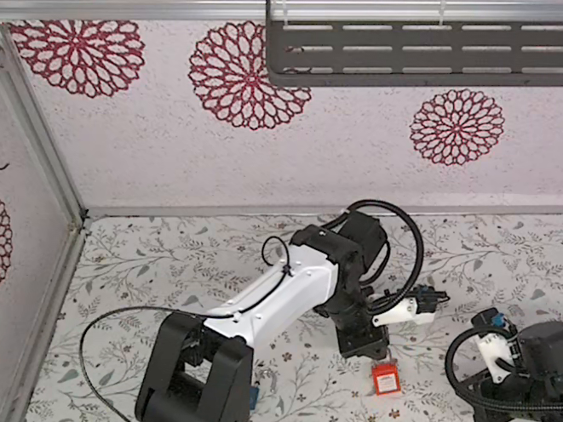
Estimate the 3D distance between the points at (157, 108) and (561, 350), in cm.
78.0
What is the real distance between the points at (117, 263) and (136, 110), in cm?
27.8
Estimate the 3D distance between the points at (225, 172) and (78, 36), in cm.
33.7
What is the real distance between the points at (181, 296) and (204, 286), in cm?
4.3
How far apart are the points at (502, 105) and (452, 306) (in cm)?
36.5
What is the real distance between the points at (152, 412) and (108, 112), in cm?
68.7
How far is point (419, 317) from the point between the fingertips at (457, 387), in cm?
12.4
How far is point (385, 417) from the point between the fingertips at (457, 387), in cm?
12.6
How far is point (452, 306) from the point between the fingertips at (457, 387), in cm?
21.7
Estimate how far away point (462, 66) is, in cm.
95.4
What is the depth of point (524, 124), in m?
1.141
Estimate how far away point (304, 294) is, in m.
0.682
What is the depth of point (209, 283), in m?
1.123
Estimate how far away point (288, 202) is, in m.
1.263
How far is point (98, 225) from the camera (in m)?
1.217
